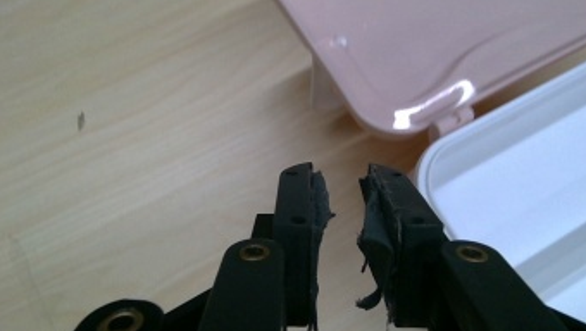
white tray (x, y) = [547, 178]
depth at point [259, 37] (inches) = 13.4
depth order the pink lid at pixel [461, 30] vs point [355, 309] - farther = point [355, 309]
